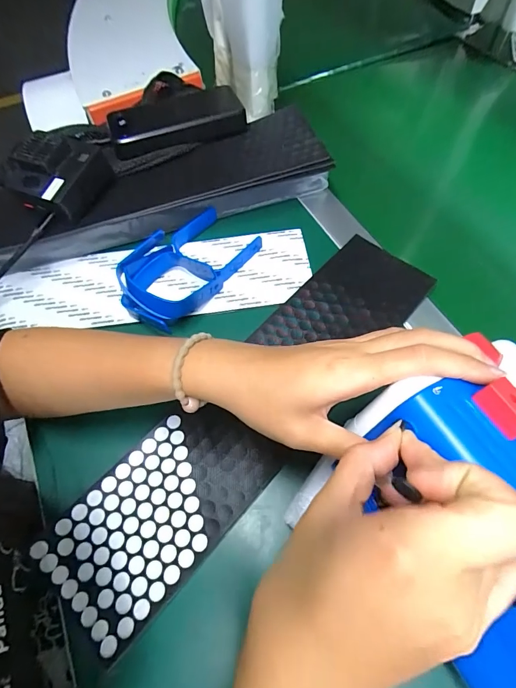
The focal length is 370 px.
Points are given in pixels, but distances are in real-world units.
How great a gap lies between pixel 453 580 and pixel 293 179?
404 mm

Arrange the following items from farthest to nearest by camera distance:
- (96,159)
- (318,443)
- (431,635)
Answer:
1. (96,159)
2. (318,443)
3. (431,635)

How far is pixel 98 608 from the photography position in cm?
25.7

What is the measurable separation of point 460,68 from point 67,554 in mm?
900

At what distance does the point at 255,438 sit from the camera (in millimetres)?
309

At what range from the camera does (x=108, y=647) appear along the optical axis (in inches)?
9.61

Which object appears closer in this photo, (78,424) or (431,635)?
(431,635)

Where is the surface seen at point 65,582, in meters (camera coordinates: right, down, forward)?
(-0.136, 0.169, 0.264)

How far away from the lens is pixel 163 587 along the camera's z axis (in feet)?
0.85

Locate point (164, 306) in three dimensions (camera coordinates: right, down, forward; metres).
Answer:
(-0.086, -0.034, 0.341)

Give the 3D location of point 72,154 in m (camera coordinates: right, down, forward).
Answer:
(-0.184, -0.188, 0.370)

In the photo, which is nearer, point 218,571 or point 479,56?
point 218,571

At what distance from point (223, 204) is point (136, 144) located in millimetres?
115

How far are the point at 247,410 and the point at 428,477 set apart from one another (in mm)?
102

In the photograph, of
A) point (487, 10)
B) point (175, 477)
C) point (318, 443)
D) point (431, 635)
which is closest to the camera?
point (431, 635)

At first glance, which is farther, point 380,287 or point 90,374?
point 380,287

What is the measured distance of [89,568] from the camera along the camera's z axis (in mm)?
269

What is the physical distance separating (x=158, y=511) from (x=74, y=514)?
0.06 m

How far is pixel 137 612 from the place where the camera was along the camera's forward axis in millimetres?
253

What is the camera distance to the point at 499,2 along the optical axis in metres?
0.57

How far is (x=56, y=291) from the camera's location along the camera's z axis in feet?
1.29

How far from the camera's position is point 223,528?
277mm

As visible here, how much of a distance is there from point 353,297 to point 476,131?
0.48 meters
